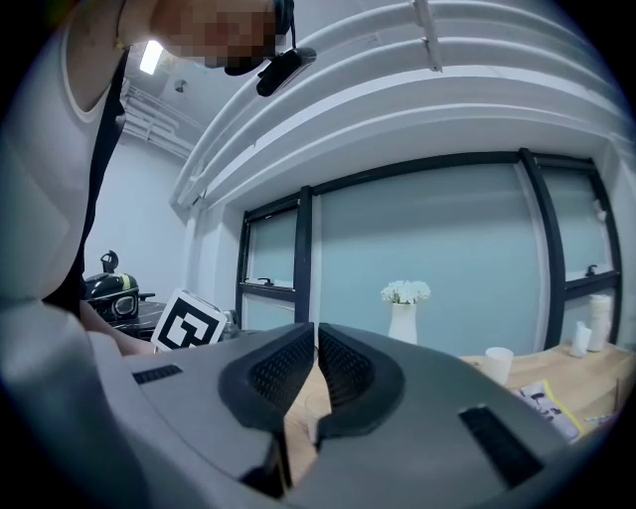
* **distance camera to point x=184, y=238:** 1.8 meters
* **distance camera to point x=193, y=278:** 1.6 meters
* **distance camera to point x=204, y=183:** 1.3 meters
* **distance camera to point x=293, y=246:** 1.3 meters
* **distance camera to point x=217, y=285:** 1.3 meters
